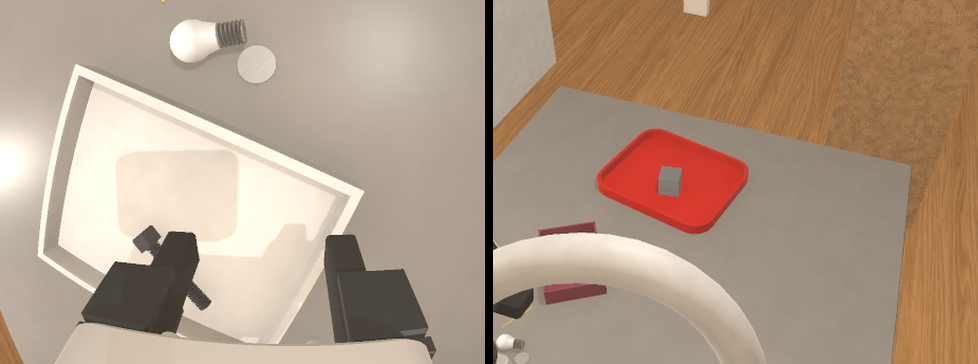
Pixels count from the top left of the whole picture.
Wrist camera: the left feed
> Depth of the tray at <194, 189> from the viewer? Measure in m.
0.188 metres
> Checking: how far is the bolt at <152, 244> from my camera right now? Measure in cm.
18.5 centimetres
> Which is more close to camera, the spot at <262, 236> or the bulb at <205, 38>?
the bulb at <205, 38>
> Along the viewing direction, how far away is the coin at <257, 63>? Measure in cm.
16.7 centimetres
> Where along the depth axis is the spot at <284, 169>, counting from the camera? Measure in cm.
17.6 centimetres
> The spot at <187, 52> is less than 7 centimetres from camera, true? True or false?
false
